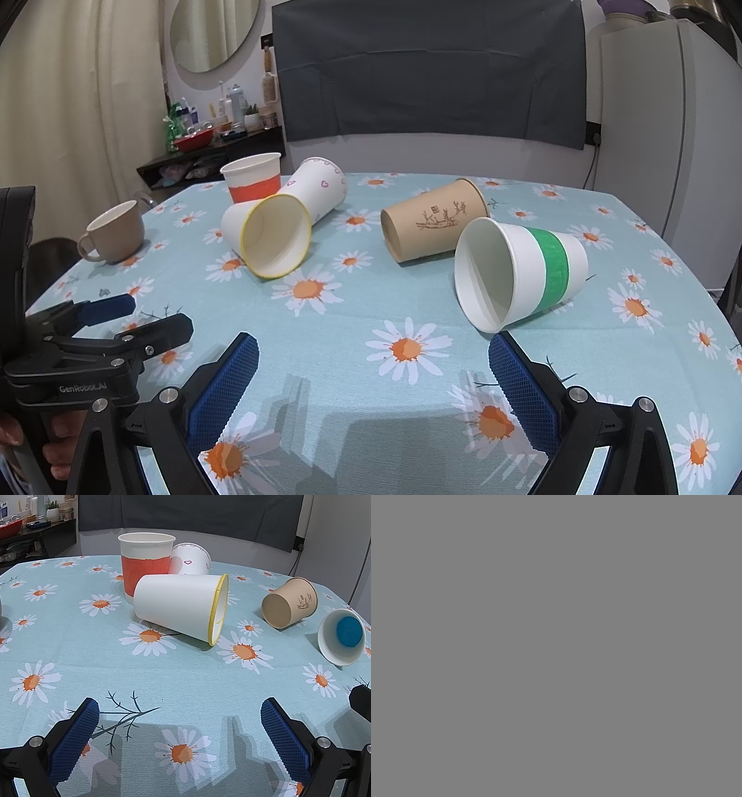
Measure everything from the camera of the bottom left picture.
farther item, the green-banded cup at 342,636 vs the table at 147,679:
the green-banded cup
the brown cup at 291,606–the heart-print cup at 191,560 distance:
5.8 inches
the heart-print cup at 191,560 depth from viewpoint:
10.2 inches
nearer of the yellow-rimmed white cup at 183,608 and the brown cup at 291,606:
the yellow-rimmed white cup
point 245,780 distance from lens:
4.4 inches
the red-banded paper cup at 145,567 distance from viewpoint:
8.7 inches
